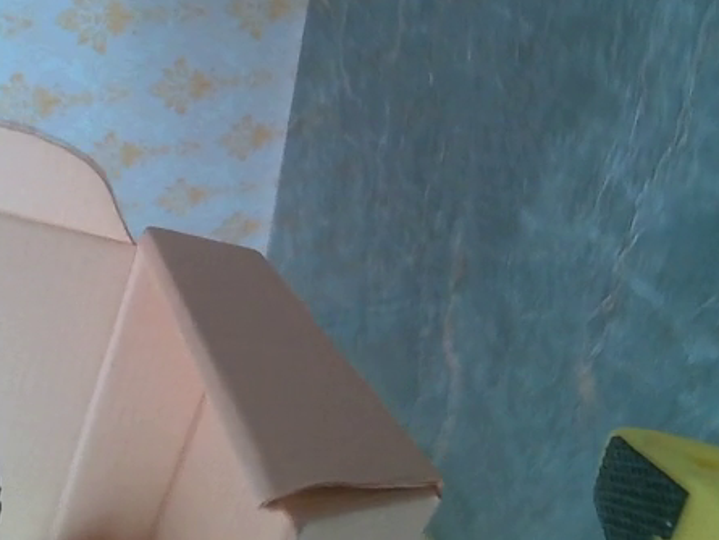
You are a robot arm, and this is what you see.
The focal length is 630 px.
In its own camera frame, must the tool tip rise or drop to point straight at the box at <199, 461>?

down

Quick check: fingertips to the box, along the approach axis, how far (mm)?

91 millimeters

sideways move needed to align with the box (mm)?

left by 33 millimeters

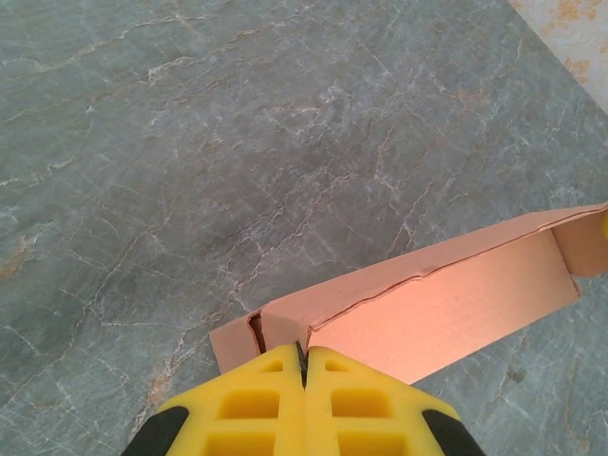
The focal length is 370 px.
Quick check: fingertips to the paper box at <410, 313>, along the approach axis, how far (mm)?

40 millimeters

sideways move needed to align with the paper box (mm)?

right by 39 millimeters

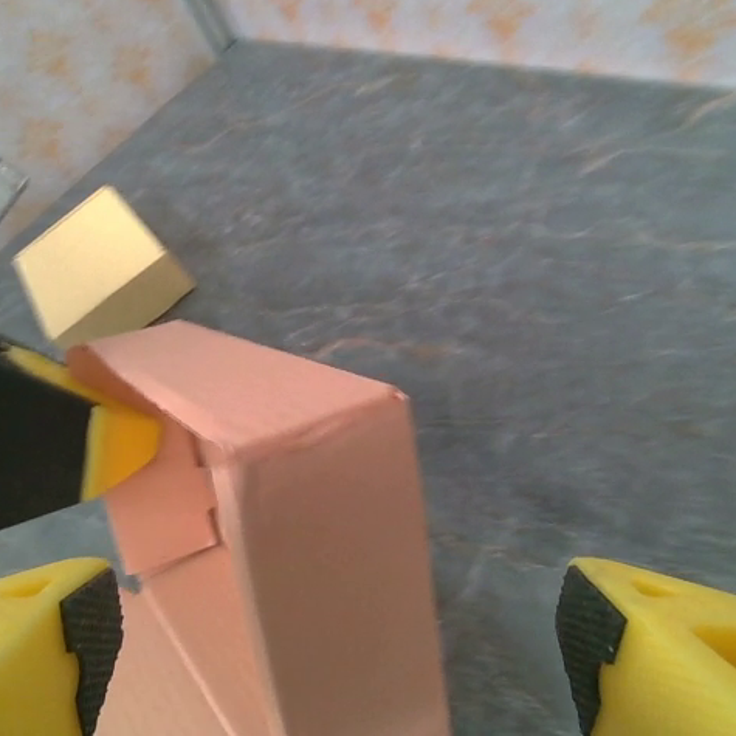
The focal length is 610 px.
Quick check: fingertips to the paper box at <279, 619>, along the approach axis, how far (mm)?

11 millimeters

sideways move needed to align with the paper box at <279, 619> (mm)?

left by 11 millimeters

